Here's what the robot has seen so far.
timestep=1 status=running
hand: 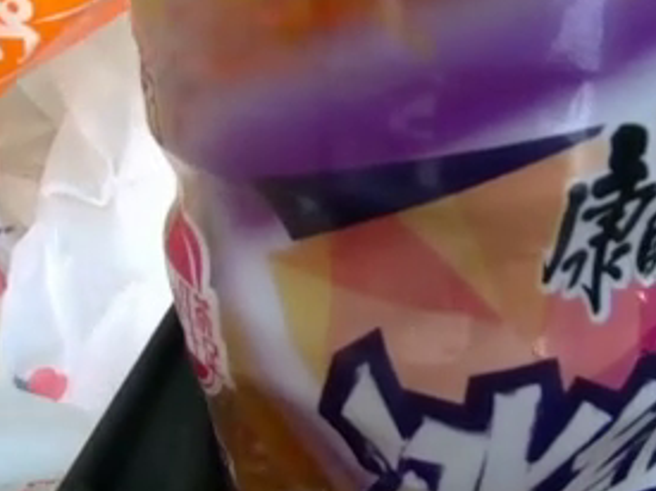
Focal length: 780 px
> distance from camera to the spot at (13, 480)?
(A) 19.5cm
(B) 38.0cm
A
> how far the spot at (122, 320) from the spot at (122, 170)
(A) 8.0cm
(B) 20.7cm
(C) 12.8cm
A
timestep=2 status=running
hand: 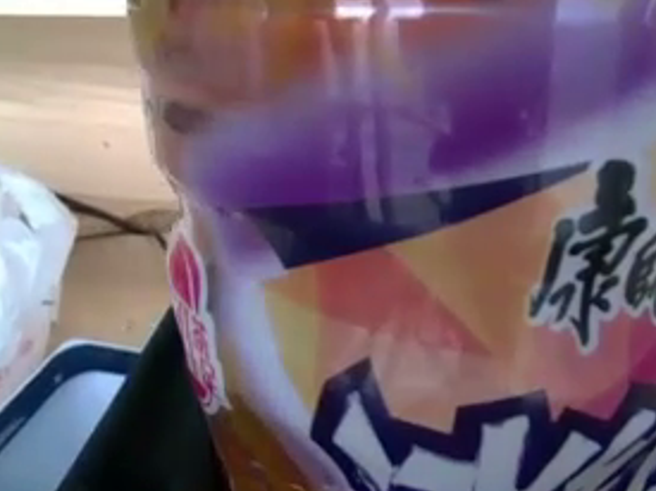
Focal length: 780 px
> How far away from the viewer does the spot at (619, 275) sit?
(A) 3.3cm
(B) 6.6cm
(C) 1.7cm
B
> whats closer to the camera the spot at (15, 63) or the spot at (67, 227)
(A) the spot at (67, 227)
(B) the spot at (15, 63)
A
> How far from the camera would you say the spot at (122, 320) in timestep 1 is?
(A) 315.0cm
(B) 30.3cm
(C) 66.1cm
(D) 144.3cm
B
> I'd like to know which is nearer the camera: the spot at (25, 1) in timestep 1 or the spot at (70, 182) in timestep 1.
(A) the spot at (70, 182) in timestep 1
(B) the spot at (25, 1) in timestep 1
B
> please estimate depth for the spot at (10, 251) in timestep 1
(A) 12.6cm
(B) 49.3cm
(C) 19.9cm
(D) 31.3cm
D
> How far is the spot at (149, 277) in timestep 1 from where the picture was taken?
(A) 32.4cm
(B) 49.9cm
A
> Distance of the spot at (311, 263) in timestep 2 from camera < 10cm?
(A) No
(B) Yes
B
